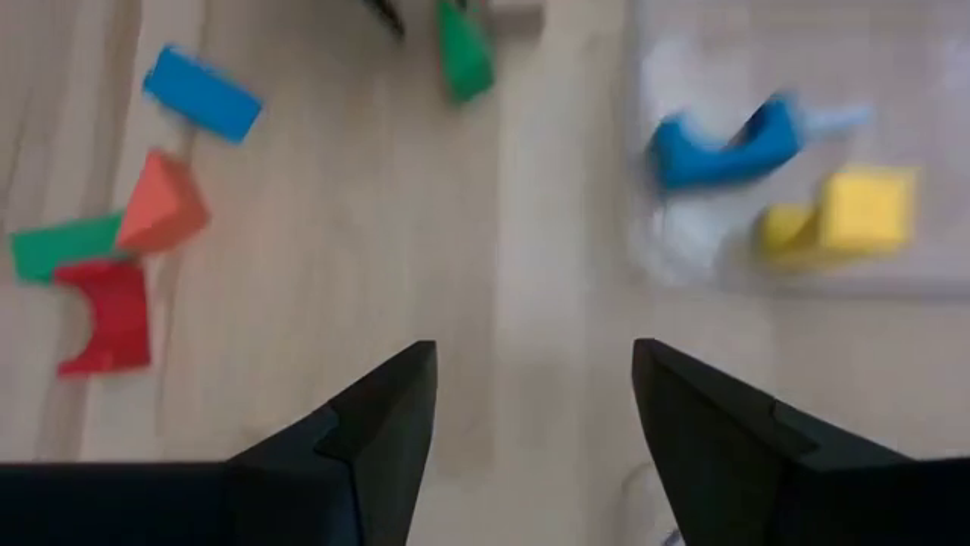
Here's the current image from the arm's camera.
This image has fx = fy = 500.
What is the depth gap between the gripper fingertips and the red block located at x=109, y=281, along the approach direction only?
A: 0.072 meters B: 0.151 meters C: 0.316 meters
B
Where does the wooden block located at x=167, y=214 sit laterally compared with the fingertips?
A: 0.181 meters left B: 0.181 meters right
A
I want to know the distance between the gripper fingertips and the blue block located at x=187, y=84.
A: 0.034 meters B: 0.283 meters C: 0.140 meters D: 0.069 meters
B
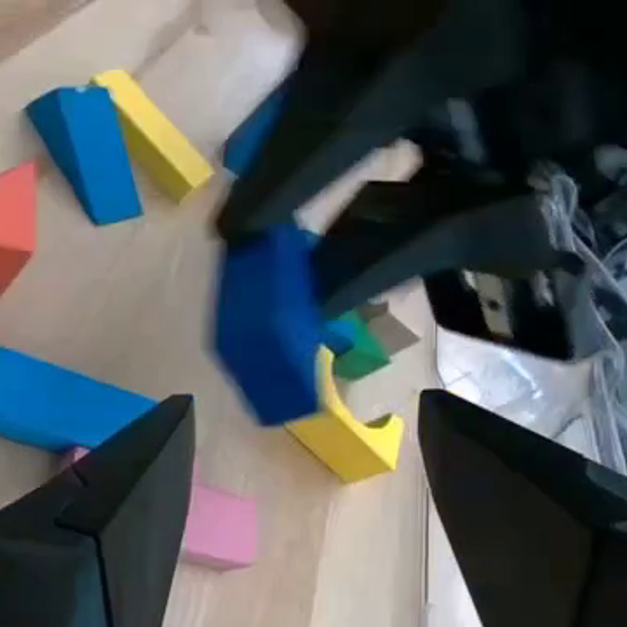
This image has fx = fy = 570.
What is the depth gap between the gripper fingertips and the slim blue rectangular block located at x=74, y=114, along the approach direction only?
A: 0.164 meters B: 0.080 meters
A
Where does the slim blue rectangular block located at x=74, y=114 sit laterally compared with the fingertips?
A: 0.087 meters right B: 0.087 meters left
B
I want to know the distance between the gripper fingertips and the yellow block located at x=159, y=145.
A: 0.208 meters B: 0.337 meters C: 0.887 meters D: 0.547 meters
A
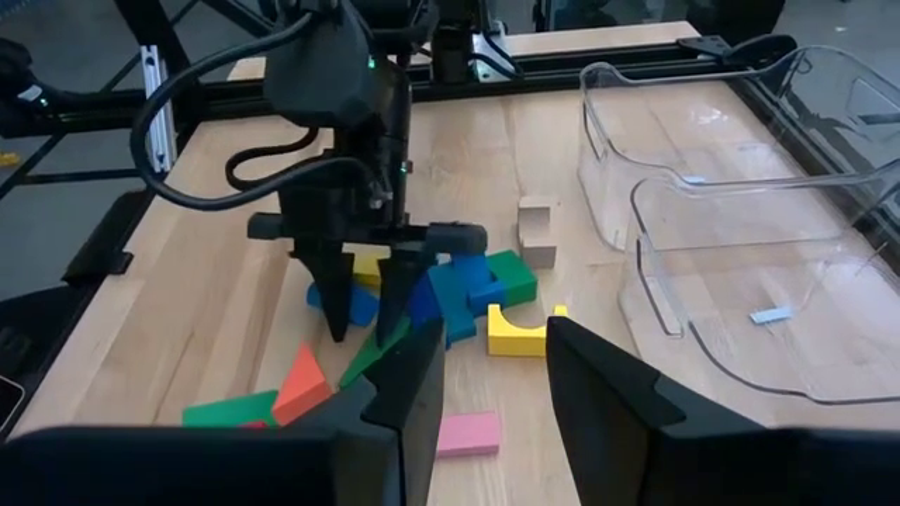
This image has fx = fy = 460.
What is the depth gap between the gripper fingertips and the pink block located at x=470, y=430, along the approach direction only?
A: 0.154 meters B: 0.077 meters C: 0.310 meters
A
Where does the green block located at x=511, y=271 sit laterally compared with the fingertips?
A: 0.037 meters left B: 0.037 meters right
B
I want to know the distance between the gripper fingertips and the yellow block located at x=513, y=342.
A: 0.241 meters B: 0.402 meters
A
